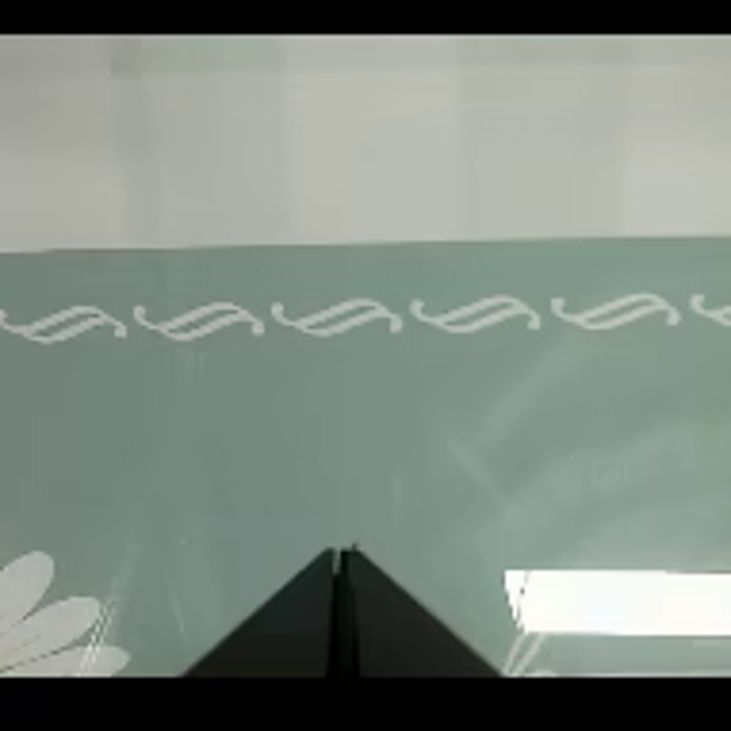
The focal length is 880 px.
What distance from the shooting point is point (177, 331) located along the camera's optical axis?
0.243 metres

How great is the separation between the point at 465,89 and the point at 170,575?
16.7 centimetres

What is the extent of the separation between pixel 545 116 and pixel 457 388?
0.077 m

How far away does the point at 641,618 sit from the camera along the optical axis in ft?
0.930

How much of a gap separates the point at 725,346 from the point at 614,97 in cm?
7.7

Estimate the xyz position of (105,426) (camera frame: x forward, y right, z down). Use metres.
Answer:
(0.252, -0.076, 0.018)

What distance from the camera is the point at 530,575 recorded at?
10.88 inches

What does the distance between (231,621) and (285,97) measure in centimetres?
16.1

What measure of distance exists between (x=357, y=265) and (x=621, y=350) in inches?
3.10

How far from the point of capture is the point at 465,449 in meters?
0.260

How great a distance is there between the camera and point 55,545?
26.5 cm

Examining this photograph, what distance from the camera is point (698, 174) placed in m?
0.235

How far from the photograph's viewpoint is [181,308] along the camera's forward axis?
9.48 inches

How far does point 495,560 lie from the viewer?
0.274 metres

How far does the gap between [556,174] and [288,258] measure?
7.4cm

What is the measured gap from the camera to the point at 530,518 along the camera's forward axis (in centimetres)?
26.9

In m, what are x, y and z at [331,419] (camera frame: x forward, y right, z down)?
(0.255, -0.010, 0.016)

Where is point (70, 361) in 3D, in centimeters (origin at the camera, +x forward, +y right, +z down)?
(24.4, -8.3, -0.1)
